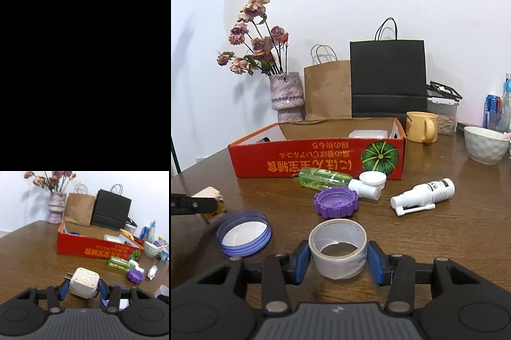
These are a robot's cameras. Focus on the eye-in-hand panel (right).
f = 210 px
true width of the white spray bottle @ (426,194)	1.3 inches.
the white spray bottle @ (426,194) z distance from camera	9.6 inches.
